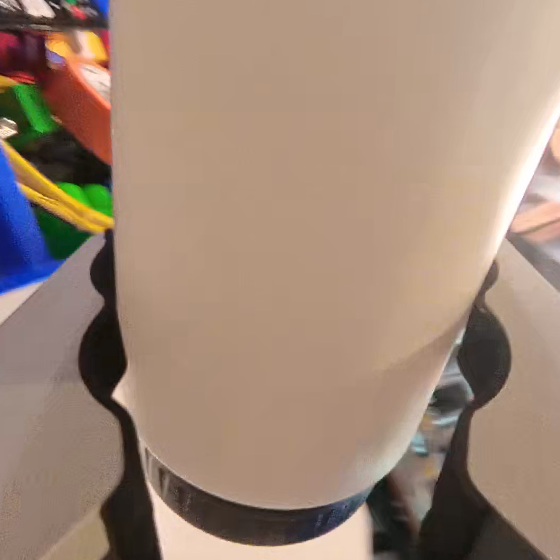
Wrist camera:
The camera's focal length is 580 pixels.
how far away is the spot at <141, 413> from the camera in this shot Approx. 11.8 centimetres
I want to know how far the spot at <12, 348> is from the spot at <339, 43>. Approx. 6.8 centimetres
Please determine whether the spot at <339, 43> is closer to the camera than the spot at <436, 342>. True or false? True
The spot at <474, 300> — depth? Approx. 10.5 centimetres
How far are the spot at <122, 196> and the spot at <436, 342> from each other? Approx. 5.9 centimetres
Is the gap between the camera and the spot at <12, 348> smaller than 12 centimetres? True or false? True
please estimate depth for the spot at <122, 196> Approx. 9.4 centimetres
